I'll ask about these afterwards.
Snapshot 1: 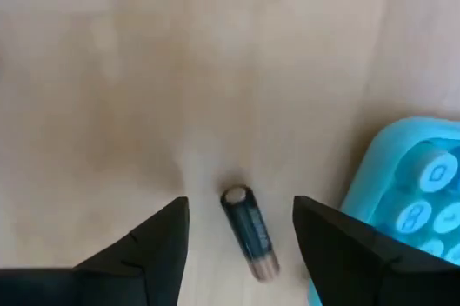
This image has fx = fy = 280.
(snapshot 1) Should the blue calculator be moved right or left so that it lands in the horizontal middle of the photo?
Left.
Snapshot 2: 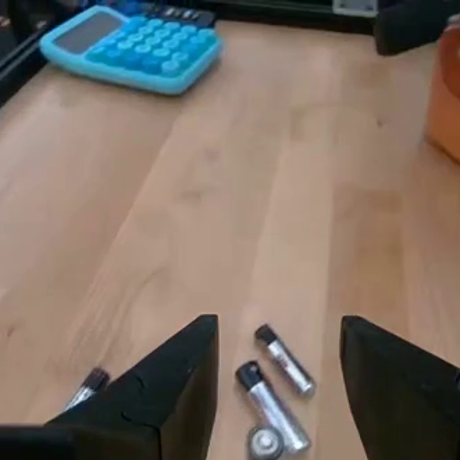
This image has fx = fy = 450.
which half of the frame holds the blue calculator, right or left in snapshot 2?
Left.
